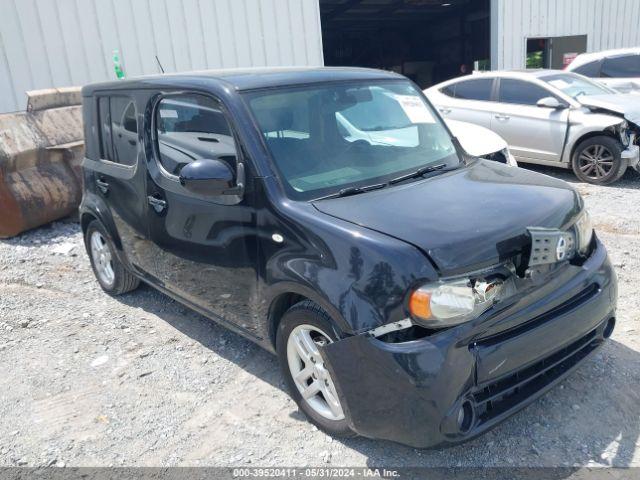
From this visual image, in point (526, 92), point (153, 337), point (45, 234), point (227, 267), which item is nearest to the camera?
point (227, 267)

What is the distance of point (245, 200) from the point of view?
295 centimetres

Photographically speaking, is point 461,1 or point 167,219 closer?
point 167,219

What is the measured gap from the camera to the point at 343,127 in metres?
3.29

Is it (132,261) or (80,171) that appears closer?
(132,261)

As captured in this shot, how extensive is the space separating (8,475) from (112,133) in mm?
2464

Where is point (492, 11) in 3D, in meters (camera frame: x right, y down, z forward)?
(4.43, -5.87, 14.01)

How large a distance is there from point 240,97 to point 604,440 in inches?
103

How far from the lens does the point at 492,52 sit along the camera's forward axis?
1429 centimetres

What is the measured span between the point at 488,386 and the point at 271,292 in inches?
45.4

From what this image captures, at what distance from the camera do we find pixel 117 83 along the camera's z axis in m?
4.07

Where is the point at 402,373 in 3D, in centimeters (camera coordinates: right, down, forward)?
(34, 55, 226)

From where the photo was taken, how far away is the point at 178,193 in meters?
3.41

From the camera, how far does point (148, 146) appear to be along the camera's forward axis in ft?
12.1

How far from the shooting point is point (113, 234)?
14.3 ft

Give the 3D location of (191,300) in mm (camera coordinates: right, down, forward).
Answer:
(-869, 409, 3686)

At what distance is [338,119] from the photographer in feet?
10.9

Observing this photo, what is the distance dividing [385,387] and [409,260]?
552 millimetres

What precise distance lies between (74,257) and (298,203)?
13.2 feet

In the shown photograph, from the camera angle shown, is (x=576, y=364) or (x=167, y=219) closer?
(x=576, y=364)

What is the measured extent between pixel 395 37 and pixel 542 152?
19896mm

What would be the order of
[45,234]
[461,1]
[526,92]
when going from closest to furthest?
[45,234]
[526,92]
[461,1]

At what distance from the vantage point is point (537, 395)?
8.36ft
